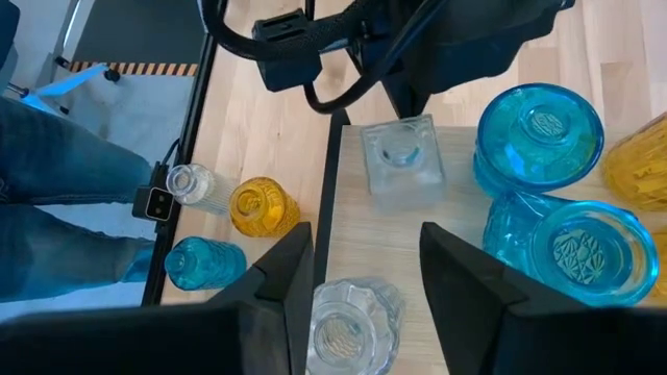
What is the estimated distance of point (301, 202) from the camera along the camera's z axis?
472mm

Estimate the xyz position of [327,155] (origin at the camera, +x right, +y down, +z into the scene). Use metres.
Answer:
(-0.004, -0.025, 0.282)

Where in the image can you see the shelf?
[450,198]

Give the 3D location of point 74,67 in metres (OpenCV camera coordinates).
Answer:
(-1.431, -0.659, 1.854)

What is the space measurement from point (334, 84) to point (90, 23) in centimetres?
213.6

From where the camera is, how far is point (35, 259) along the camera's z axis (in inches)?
25.94

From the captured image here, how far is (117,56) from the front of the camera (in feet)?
5.881

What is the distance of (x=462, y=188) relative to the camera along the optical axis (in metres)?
0.284

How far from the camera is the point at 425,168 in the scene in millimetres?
228

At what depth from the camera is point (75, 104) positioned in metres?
1.775

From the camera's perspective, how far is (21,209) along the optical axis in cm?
66.3

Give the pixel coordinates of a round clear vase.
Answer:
[344, 328]

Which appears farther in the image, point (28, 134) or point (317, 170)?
point (28, 134)

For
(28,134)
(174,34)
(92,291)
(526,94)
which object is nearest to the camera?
(526,94)

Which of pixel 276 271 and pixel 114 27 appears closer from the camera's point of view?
pixel 276 271

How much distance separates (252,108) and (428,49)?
42.7cm

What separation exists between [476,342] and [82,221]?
183.8 centimetres

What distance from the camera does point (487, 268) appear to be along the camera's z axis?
0.074 m

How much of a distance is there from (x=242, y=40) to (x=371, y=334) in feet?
0.500
